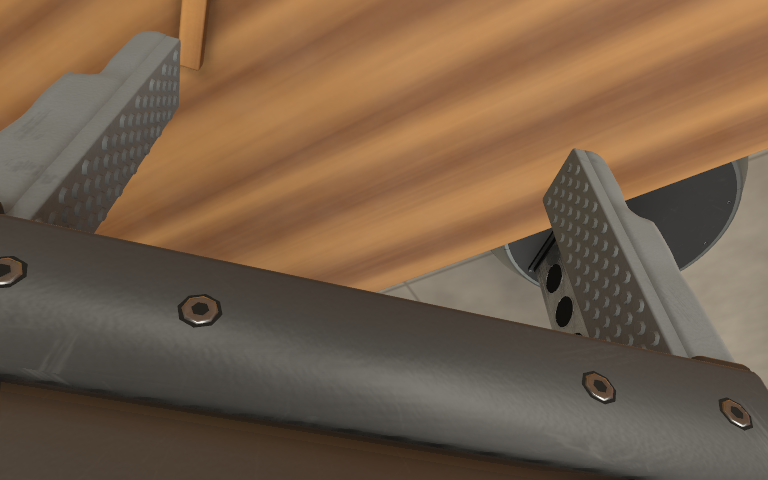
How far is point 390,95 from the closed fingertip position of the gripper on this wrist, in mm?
259

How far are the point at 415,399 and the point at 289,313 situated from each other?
1.8 cm

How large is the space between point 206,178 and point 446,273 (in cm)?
118.5

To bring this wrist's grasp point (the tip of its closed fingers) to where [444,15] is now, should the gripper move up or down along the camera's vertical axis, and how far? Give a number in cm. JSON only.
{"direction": "up", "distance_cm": 12.1}

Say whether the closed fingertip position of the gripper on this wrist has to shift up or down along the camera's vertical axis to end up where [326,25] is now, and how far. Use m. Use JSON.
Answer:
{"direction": "up", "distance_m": 0.116}

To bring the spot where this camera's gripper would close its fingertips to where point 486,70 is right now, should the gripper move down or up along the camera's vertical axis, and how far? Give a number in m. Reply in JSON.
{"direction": "up", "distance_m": 0.091}

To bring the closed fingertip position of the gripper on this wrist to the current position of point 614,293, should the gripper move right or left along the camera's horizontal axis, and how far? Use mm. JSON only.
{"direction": "right", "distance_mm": 53}

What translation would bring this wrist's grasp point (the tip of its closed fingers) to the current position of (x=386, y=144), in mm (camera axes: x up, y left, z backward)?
(45, -3, -276)

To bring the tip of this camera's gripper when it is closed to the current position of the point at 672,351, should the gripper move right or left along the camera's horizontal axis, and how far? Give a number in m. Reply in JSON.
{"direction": "right", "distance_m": 0.055}

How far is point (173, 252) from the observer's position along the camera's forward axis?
0.064 metres

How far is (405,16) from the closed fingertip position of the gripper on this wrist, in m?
0.242

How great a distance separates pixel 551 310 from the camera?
1.079m

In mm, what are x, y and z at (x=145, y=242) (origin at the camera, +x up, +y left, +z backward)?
(-2, 228, -502)

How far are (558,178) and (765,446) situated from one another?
9.8 centimetres

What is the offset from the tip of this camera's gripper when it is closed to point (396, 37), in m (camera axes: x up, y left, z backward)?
(0.110, -0.010, -0.219)

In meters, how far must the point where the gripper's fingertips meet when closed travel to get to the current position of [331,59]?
0.253

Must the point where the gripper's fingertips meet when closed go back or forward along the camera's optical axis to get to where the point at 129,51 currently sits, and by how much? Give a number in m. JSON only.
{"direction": "back", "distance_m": 0.029}

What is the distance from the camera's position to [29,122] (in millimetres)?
94

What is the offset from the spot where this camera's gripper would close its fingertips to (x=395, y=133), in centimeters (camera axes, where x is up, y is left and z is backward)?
(5.3, -1.0, -26.9)

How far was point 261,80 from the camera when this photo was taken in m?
0.391
